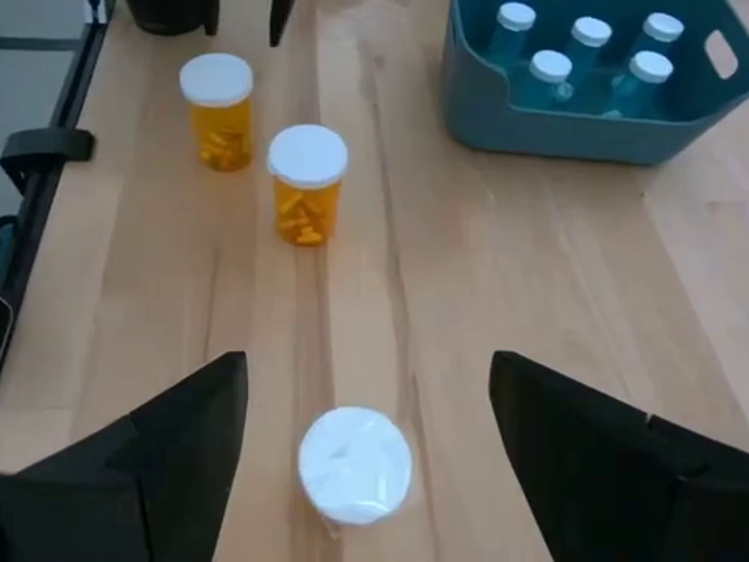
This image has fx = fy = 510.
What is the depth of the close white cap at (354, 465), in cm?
19.1
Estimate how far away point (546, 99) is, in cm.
36.0
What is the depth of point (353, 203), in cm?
35.2
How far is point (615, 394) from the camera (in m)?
0.29
